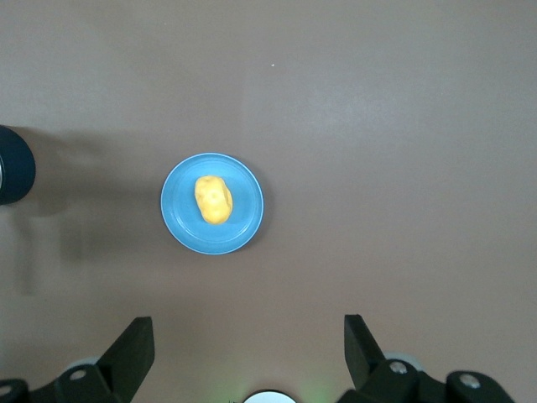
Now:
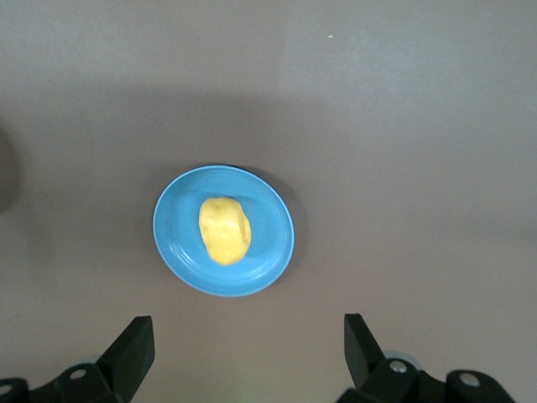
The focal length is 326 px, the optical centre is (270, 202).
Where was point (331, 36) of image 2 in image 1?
[273, 65]
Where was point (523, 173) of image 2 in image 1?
[410, 144]
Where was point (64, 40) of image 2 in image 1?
[100, 78]
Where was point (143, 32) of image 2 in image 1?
[153, 70]
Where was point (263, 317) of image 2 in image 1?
[246, 274]
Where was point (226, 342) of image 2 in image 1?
[218, 300]
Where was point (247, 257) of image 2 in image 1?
[230, 222]
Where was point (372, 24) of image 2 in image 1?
[300, 57]
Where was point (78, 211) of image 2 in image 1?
[102, 200]
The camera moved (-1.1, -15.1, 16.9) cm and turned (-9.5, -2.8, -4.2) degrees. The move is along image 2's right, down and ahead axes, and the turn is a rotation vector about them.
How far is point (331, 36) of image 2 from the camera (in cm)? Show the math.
In image 1: (273, 65)
Lens distortion: small
Without the rotation = (273, 65) rotated by (9.5, 2.8, 4.2) degrees = (303, -3)
Shift in y = -3 - 36 = -39 px
Pixels from centre = -3 - 202 = -205 px
Depth = (focal length * move down - pixels from centre * move ahead) / shift = (326 * (-15.1) - (-205) * 16.9) / (-39) = (-4922.6 - (-3464.5)) / (-39) = -1458.1 / (-39) = 37.4 cm
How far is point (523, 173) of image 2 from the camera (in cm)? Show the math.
In image 1: (410, 144)
Lens distortion: small
Without the rotation = (410, 144) rotated by (9.5, 2.8, 4.2) degrees = (442, 96)
Shift in x = 442 - 523 = -81 px
Pixels from centre = 442 - 270 = 172 px
Depth = (focal length * move right - pixels from centre * move ahead) / shift = (326 * (-1.1) - 172 * 16.9) / (-81) = (-358.6 - 2906.8) / (-81) = -3265.4 / (-81) = 40.3 cm
